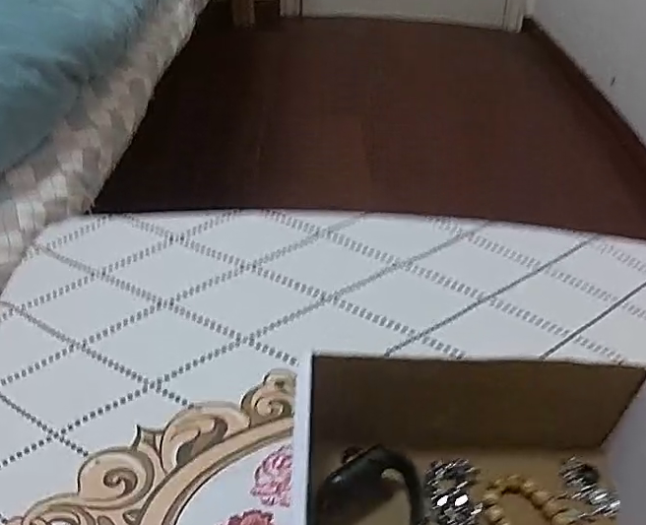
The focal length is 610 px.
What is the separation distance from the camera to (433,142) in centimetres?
146.7

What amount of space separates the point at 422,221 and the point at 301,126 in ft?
3.58

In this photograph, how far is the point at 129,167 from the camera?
1348 mm

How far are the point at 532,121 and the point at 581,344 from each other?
1.39 meters

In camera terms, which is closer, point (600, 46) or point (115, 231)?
point (115, 231)

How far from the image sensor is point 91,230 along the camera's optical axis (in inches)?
17.59

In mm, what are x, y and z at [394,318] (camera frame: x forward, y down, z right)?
(381, 35, 45)

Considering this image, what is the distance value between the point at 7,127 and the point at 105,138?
15.5 cm

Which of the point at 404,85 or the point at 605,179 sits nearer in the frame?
the point at 605,179

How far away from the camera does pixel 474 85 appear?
5.819 ft

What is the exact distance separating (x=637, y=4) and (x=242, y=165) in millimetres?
1142

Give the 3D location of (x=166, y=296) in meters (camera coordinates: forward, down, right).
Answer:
(0.391, 0.021, -0.103)

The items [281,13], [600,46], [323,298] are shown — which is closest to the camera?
[323,298]

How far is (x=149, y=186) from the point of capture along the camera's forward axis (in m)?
1.29

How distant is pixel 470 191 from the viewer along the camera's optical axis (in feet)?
4.31

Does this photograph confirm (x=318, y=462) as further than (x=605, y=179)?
No

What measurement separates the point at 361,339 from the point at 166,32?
69.4 cm

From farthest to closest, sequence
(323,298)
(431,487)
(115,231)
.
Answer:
1. (115,231)
2. (323,298)
3. (431,487)

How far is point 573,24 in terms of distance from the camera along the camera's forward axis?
1810mm

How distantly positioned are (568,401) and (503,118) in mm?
1460

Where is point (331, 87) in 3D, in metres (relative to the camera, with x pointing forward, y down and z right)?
(1.691, -0.507, 0.029)

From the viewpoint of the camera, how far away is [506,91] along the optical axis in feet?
5.79

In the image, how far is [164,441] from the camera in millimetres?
306
